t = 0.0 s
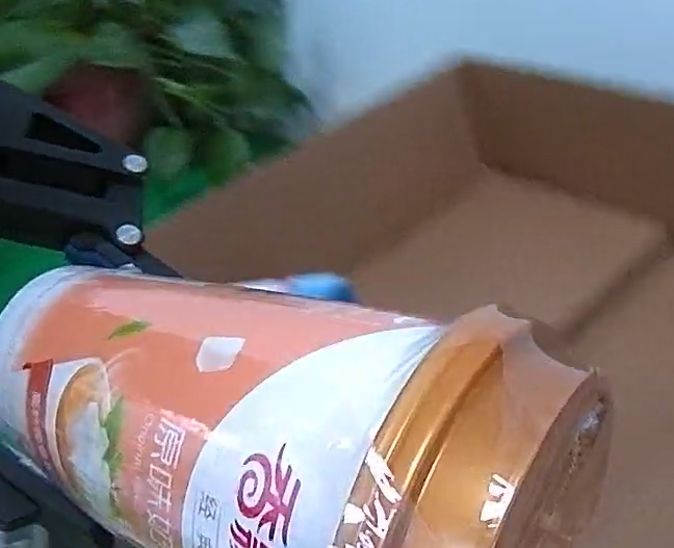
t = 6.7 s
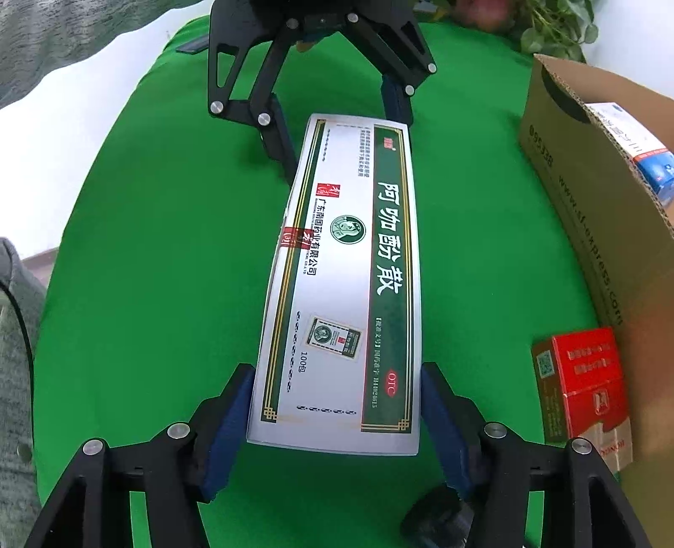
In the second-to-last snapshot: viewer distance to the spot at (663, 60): 18.7 inches.
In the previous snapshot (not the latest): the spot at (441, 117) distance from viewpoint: 18.5 inches.
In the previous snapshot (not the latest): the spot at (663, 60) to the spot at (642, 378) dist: 10.4 inches.
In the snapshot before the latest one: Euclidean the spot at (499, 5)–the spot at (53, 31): 14.1 inches.
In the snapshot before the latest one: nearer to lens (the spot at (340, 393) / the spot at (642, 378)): The spot at (340, 393).
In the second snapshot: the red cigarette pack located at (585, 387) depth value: 4.6 inches.
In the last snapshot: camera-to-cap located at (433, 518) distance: 4.1 inches.
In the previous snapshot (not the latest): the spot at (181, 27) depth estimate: 26.3 inches.
